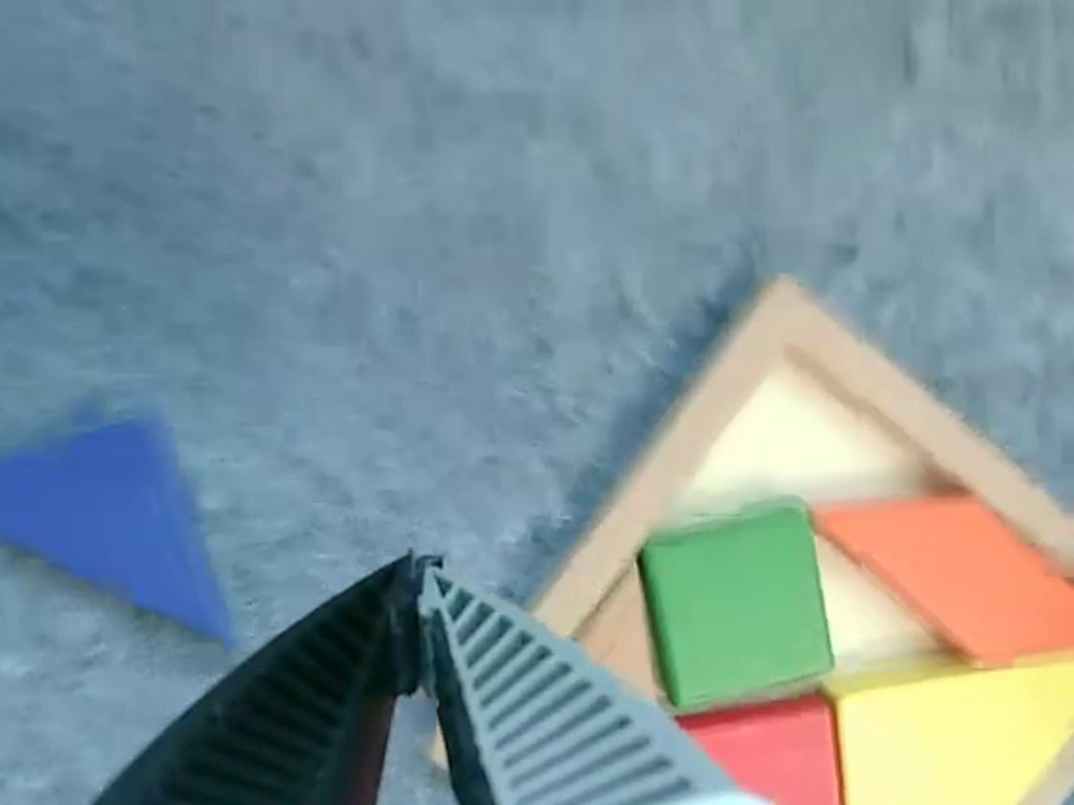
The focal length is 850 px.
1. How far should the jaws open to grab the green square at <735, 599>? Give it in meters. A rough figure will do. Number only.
0.04
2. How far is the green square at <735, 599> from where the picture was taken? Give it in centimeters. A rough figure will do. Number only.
18
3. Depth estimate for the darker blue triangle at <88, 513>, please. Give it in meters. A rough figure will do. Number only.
0.17
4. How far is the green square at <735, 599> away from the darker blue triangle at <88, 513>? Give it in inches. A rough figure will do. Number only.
5
